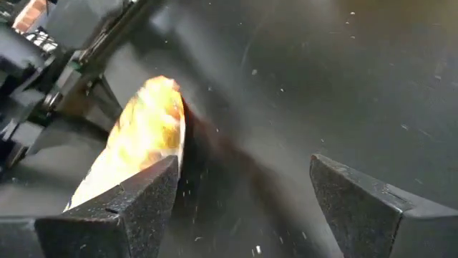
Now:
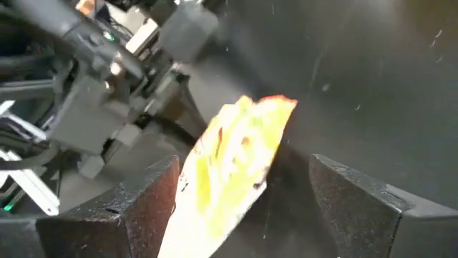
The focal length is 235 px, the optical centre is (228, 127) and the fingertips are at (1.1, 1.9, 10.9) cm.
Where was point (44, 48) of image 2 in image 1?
out of view
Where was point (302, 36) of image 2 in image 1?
[236, 21]
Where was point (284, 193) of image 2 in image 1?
[213, 185]
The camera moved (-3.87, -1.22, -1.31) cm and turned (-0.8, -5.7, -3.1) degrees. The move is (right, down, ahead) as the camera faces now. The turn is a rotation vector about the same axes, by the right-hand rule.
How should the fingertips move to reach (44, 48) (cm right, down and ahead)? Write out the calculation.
Match in image 1: out of view, so can't triangulate
Depth by eye: about 16.7 cm
Right of the camera: about -13.3 cm
Down from the camera: about -5.7 cm
Offset = (right, down, depth) - fingertips = (-13.3, -5.7, 16.7) - (1.1, 1.9, 10.9) = (-14.4, -7.6, 5.8) cm
Would the fingertips close on that exact spot? no
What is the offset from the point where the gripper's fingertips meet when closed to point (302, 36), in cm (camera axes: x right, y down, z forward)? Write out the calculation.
Match in image 1: (236, 21)
Lens distortion: small
With the camera's turn undone = (236, 21) rotated by (0.8, 5.7, 3.1) degrees = (266, 17)
Parallax in x = 266 - 302 = -36 px
Pixels from centre = 266 - 228 = 38 px
Depth = (focal length * move right - pixels from centre * move ahead) / parallax = (235 * (-3.87) - 38 * (-1.31)) / (-36) = (-909.45 - (-49.78)) / (-36) = -859.67 / (-36) = 23.9 cm
Right of the camera: about 7.6 cm
Down from the camera: about -9.4 cm
Offset = (right, down, depth) - fingertips = (7.6, -9.4, 23.9) - (1.1, 1.9, 10.9) = (6.5, -11.3, 13.0) cm
Would the fingertips close on that exact spot? no
